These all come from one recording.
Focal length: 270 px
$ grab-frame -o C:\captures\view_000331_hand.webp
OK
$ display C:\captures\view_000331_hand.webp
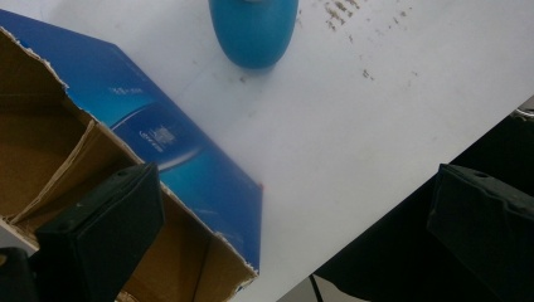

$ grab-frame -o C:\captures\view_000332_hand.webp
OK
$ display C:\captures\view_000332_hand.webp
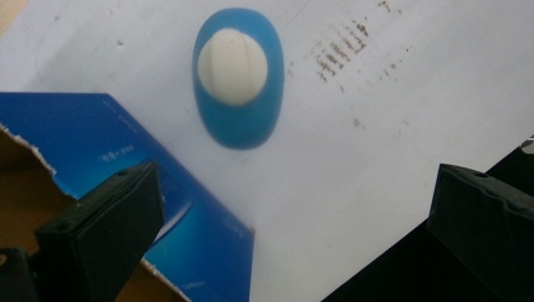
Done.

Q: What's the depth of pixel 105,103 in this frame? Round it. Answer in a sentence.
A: The range from the camera to pixel 105,103 is 29 centimetres.
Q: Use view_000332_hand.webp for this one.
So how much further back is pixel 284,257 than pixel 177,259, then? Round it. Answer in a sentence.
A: Taking pixel 177,259 as the reference, pixel 284,257 is farther away by 16 centimetres.
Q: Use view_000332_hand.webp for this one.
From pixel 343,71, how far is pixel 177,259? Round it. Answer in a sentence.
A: The distance of pixel 343,71 from pixel 177,259 is about 26 centimetres.
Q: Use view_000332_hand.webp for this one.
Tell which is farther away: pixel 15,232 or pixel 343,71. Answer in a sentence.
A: Comparing pixel 343,71 and pixel 15,232, the more distant object is pixel 343,71.
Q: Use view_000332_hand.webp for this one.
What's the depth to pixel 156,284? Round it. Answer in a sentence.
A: Along the camera's viewing axis, pixel 156,284 is 30 centimetres out.
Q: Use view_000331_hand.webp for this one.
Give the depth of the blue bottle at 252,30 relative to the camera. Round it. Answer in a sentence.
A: The camera is separated from the blue bottle at 252,30 by 25 centimetres.
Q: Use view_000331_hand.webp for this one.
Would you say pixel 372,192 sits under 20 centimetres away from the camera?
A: no
